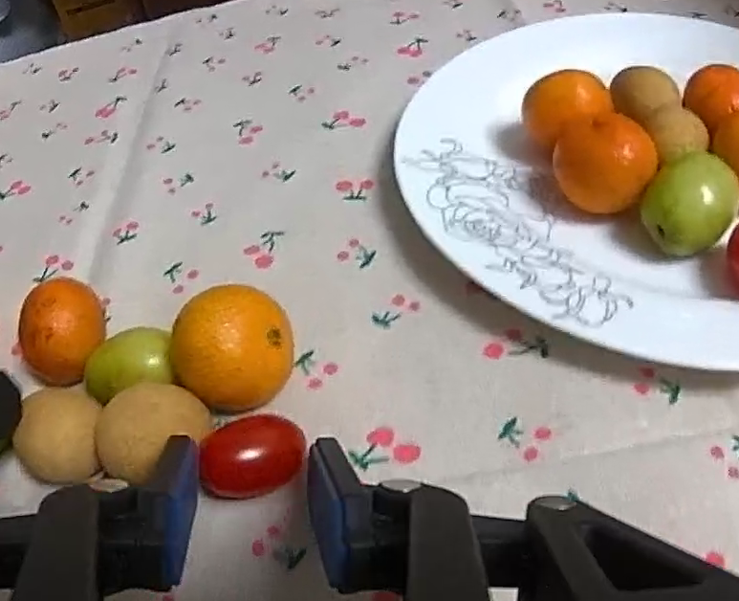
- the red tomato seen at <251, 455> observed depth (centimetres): 16.0
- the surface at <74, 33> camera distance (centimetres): 61.3
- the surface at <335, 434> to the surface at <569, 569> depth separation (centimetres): 10.8
